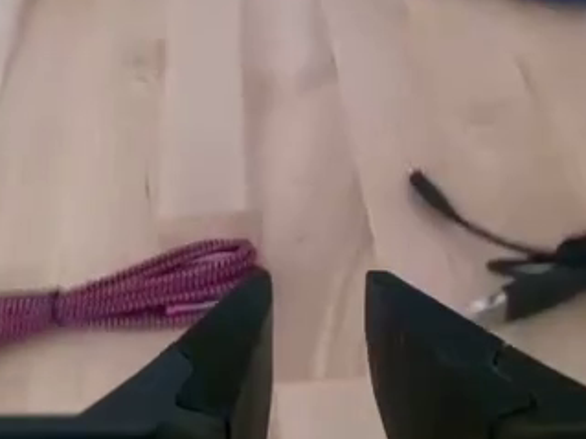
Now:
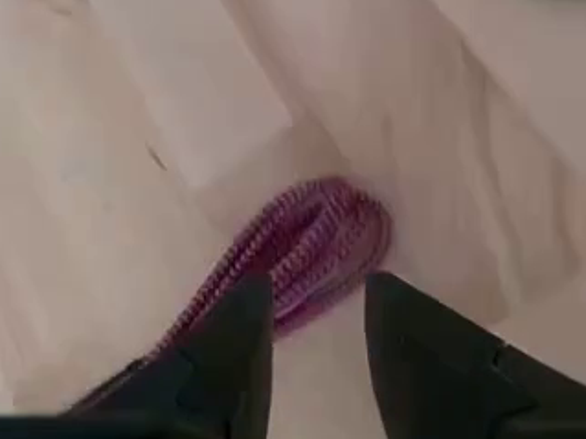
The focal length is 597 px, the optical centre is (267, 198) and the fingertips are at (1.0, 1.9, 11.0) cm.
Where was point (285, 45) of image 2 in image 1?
[267, 167]
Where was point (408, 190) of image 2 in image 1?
[291, 280]
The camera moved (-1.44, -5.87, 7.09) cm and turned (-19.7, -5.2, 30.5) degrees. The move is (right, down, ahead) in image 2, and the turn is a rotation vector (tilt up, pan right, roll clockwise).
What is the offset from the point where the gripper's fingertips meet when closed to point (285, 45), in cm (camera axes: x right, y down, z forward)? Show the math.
Same point in image 1: (267, 167)
Lens distortion: small
With the camera's turn undone = (267, 167) rotated by (19.7, 5.2, -30.5) degrees = (247, -52)
Disparity in y = -52 - 45 = -97 px
Pixels from centre = -52 - 198 = -250 px
Depth = (focal length * move down - pixels from centre * move ahead) / disparity = (597 * (-5.87) - (-250) * 7.09) / (-97) = (-3504.39 - (-1772.5)) / (-97) = -1731.89 / (-97) = 17.9 cm
Right of the camera = (x - centre x) * depth / focal length = (285 - 267) * 17.9 / 597 = 0.5 cm
Down from the camera = (y - centre y) * depth / focal length = (45 - 198) * 17.9 / 597 = -4.6 cm
Offset = (right, down, depth) - fingertips = (0.5, -4.6, 17.9) - (1.0, 1.9, 11.0) = (-0.5, -6.5, 6.9) cm
Is that point where the fingertips would close? no
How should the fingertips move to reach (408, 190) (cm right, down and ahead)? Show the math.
Same point in image 1: (291, 280)
Lens distortion: small
With the camera's turn undone = (291, 280) rotated by (19.7, 5.2, -30.5) degrees = (329, 43)
Disparity in y = 43 - 190 = -147 px
Pixels from centre = 43 - 198 = -155 px
Depth = (focal length * move down - pixels from centre * move ahead) / disparity = (597 * (-5.87) - (-155) * 7.09) / (-147) = (-3504.39 - (-1098.95)) / (-147) = -2405.44 / (-147) = 16.4 cm
Right of the camera = (x - centre x) * depth / focal length = (408 - 267) * 16.4 / 597 = 3.9 cm
Down from the camera = (y - centre y) * depth / focal length = (190 - 198) * 16.4 / 597 = -0.2 cm
Offset = (right, down, depth) - fingertips = (3.9, -0.2, 16.4) - (1.0, 1.9, 11.0) = (2.9, -2.1, 5.4) cm
Is that point where the fingertips would close? no
